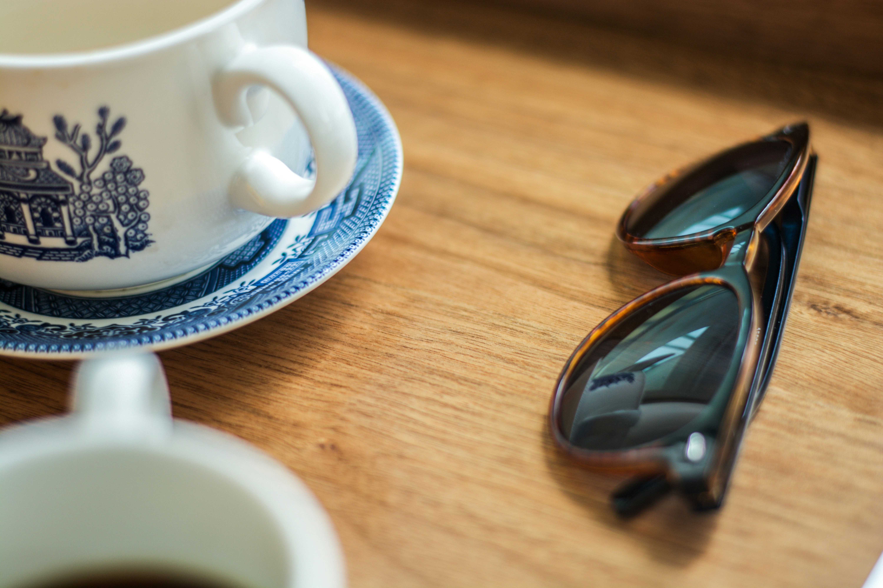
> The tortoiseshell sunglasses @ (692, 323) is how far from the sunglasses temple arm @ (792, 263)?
5.9 cm
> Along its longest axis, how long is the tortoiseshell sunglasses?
13.0 cm
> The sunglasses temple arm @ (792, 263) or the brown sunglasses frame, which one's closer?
the brown sunglasses frame
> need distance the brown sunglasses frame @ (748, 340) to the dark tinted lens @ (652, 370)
2.9 cm
